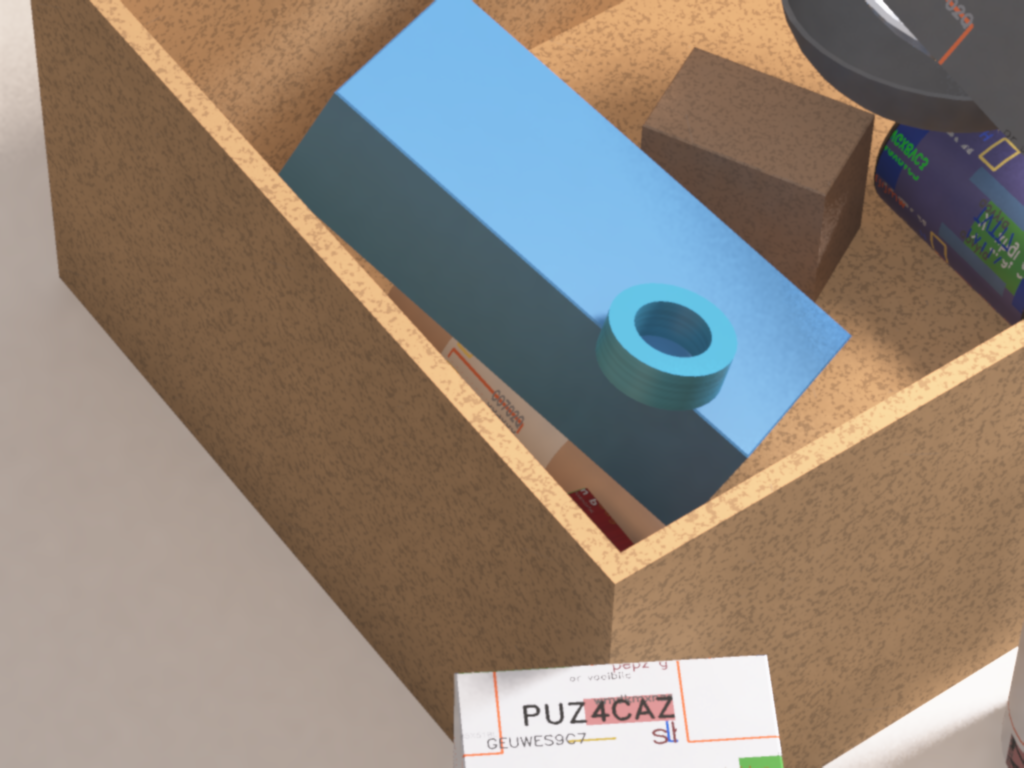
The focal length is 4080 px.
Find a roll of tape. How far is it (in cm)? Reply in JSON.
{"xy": [655, 367], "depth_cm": 158.7}
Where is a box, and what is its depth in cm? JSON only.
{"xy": [766, 162], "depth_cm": 176.5}
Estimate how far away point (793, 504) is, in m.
1.493
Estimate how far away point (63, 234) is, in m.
1.787
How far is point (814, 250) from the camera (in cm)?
178.4
